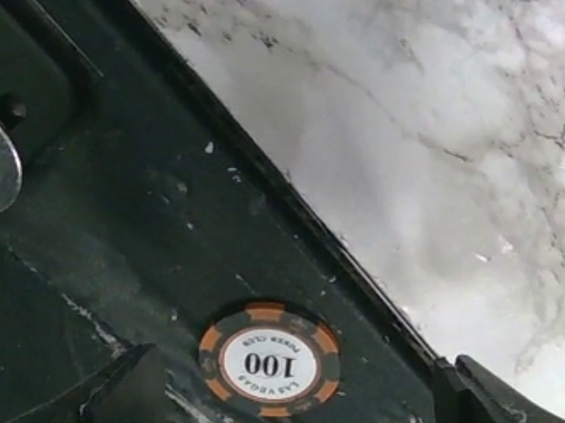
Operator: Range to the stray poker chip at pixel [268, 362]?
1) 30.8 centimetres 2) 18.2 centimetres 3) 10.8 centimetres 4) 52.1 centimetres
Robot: 2)
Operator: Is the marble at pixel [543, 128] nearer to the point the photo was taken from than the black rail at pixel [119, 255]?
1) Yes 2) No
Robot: 1)
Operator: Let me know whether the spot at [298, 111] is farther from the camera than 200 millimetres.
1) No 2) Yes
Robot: 1)
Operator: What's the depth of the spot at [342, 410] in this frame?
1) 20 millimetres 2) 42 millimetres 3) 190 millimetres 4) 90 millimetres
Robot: 3)
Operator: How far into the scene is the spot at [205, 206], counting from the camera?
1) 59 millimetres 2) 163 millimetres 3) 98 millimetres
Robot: 2)
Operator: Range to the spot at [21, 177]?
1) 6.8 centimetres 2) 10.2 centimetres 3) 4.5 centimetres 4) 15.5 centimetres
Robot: 4)
